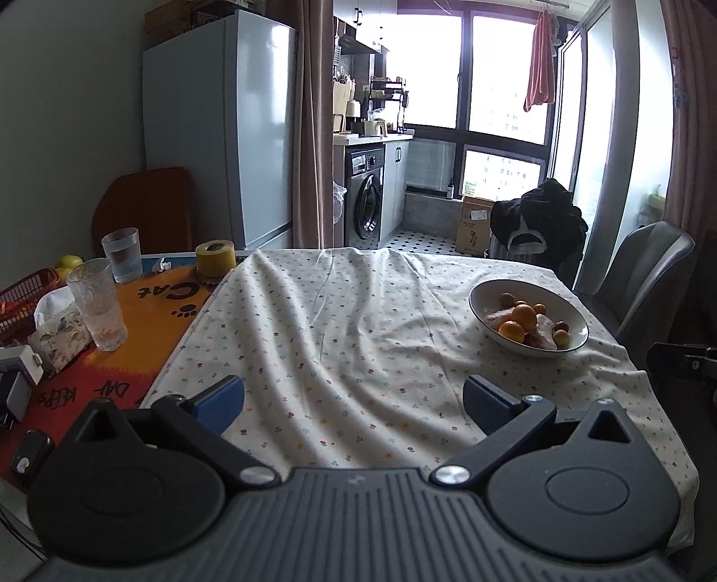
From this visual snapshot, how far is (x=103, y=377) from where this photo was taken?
36.0 cm

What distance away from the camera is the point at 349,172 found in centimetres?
178.6

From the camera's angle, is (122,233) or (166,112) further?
(166,112)

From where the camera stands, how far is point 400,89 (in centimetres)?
252.7

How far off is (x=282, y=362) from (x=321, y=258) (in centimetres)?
33.3

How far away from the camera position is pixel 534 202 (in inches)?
49.68

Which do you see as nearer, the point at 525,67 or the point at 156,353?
the point at 156,353

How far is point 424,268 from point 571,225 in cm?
95.6

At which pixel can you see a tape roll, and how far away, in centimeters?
(216, 259), 60.7 centimeters

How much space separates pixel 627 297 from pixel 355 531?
146.7 cm

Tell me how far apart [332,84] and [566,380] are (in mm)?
1437

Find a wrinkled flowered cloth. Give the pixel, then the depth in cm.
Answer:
(336, 335), 47.3 cm

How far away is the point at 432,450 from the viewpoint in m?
0.31

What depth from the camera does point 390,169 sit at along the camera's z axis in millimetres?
2432

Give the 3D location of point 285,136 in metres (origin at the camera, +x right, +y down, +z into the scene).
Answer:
(-0.281, -0.652, 1.207)

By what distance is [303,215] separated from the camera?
142.5cm

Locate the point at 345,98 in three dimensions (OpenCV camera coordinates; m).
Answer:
(-0.058, -1.171, 1.698)

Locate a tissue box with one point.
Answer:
(58, 335)

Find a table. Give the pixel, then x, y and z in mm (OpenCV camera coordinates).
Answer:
[134,313], at (-390, 26, 497)

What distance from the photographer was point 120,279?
581 millimetres

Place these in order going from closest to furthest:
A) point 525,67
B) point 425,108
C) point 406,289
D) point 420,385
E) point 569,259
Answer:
point 420,385
point 406,289
point 569,259
point 525,67
point 425,108
